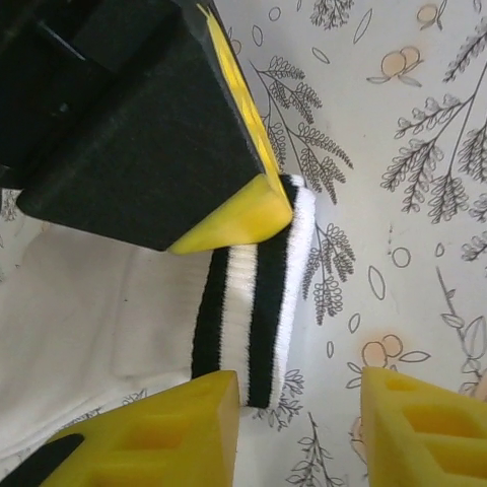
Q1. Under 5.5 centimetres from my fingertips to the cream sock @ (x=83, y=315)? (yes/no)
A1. No.

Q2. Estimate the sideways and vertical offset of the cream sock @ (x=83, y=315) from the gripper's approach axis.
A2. 9.4 centimetres left / 3.3 centimetres down.

